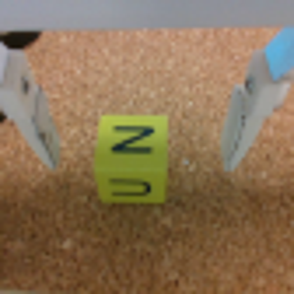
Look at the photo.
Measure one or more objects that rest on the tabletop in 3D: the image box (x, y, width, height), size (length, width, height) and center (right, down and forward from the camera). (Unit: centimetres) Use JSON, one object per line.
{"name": "yellow cube", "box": [94, 116, 74, 87], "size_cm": [3.5, 3.4, 3.4], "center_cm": [-0.7, 0.8, 19.2]}

